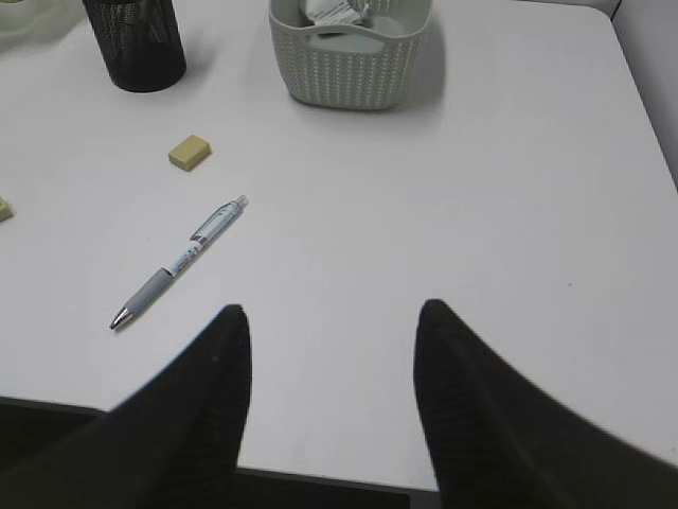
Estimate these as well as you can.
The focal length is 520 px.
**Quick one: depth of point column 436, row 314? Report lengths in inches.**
Around 4 inches.

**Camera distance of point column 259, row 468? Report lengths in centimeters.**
Around 32 centimeters.

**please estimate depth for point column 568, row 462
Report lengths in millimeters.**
Around 63 millimeters.

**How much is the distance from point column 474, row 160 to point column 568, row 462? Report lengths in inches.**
Around 17 inches.

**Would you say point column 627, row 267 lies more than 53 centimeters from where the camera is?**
No.

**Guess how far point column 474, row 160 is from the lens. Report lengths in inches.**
Around 19 inches.

